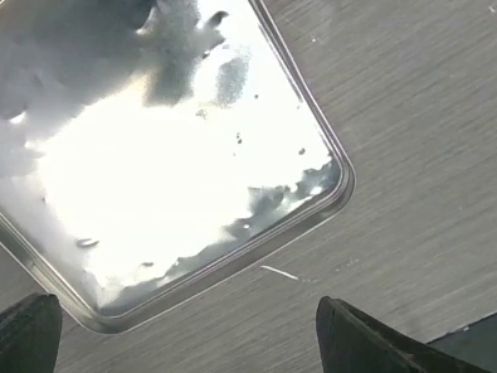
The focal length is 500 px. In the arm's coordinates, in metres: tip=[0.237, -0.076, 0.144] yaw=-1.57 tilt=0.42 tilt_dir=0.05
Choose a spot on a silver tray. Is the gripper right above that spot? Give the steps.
Silver tray: at (115, 109)
Going straight down, the gripper lands at: (195, 168)
Gap right in the picture ≈ -0.041 m
Gap up in the picture ≈ 0.032 m
Picture right, in the arm's axes = (cos(yaw), sin(yaw)) = (cos(-1.57), sin(-1.57)) = (0.001, -1.000)
Picture up, in the arm's axes = (-sin(yaw), cos(yaw)) = (1.000, 0.001)
Move = gap right × picture right + gap up × picture up = -0.041 × (0.001, -1.000) + 0.032 × (1.000, 0.001) = (0.032, 0.041) m
Goal = tip + move = (0.237, -0.076) + (0.032, 0.041) = (0.269, -0.035) m
Distance to move = √(0.032² + 0.041²) = 0.052 m
Lined up (within 0.02 m)? 0.052 ≥ 0.02, so no
